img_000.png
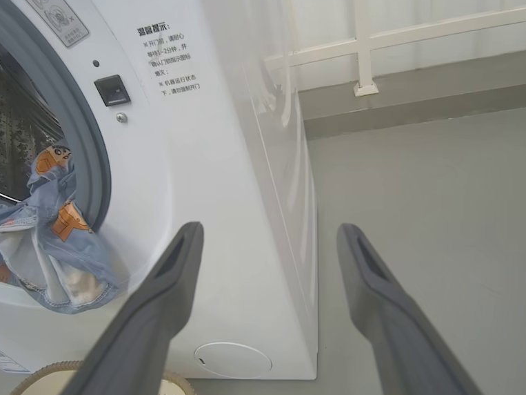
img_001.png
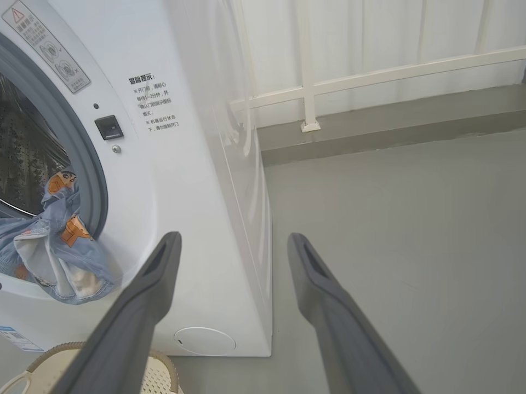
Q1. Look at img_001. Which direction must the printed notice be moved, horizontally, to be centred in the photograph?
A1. right

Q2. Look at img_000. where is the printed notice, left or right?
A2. left

